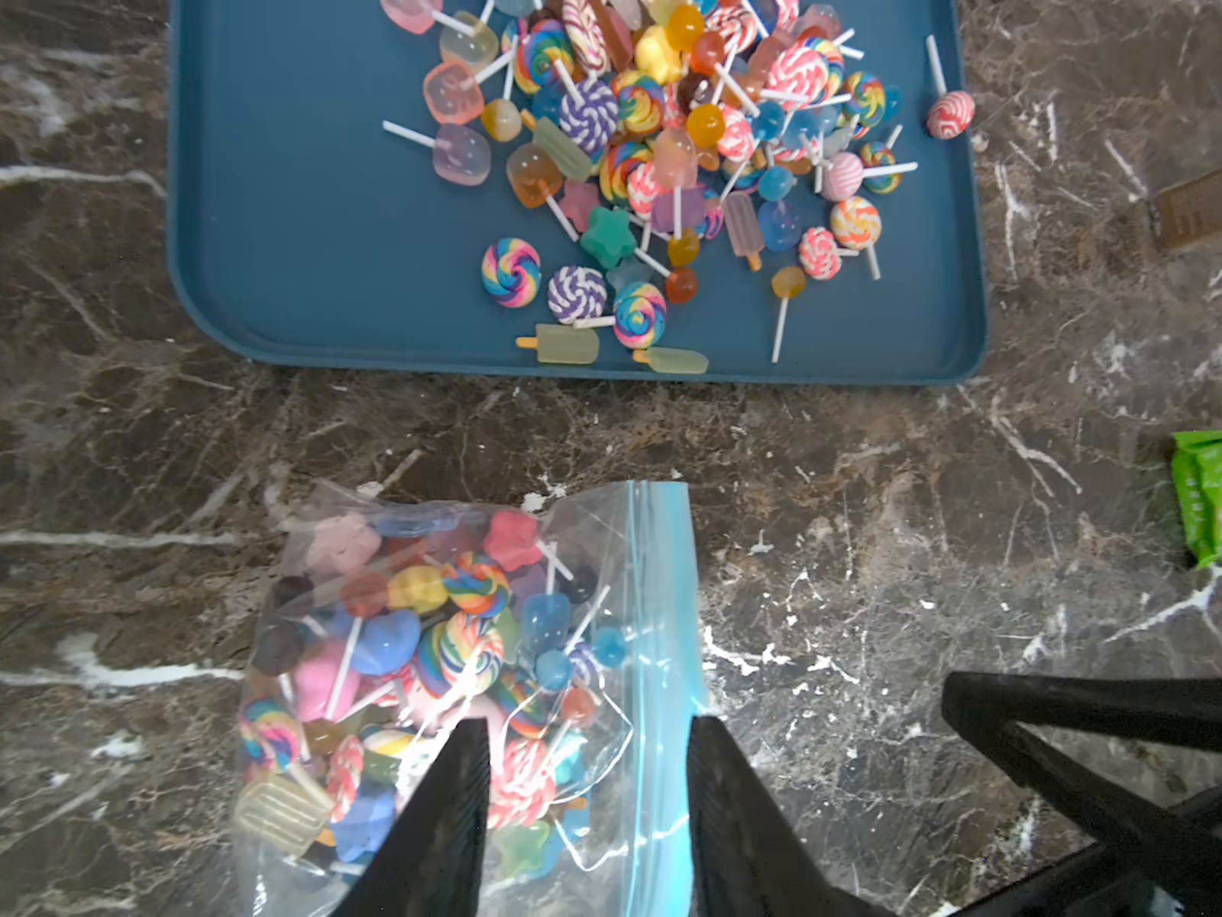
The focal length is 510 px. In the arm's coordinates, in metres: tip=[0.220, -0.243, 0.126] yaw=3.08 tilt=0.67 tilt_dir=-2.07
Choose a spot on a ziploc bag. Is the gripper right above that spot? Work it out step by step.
Ziploc bag: at (461, 660)
Spot straight below the gripper: (500, 643)
Offset right in the picture ≈ -0.014 m
Offset up in the picture ≈ -0.004 m
Picture right, in the arm's axes = (cos(yaw), sin(yaw)) = (cos(3.08), sin(3.08)) = (-0.998, 0.062)
Picture up, in the arm's axes = (-sin(yaw), cos(yaw)) = (-0.062, -0.998)
Move = offset right × picture right + offset up × picture up = -0.014 × (-0.998, 0.062) + (-0.004) × (-0.062, -0.998) = (0.014, 0.003) m
Goal = tip + move = (0.220, -0.243) + (0.014, 0.003) = (0.234, -0.240) m
Distance to move = √(0.014² + 0.003²) = 0.014 m
Lined up (within 0.02 m)? 0.014 < 0.02, so yes
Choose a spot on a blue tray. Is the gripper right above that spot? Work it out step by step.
Blue tray: at (296, 237)
Spot straight below the gripper: (500, 643)
Offset right in the picture ≈ -0.077 m
Offset up in the picture ≈ 0.139 m
Picture right, in the arm's axes = (cos(yaw), sin(yaw)) = (cos(3.08), sin(3.08)) = (-0.998, 0.062)
Picture up, in the arm's axes = (-sin(yaw), cos(yaw)) = (-0.062, -0.998)
Move = offset right × picture right + offset up × picture up = -0.077 × (-0.998, 0.062) + 0.139 × (-0.062, -0.998) = (0.068, -0.143) m
Goal = tip + move = (0.220, -0.243) + (0.068, -0.143) = (0.288, -0.386) m
Distance to move = √(0.068² + (-0.143)²) = 0.158 m
Lined up (within 0.02 m)? 0.158 ≥ 0.02, so no
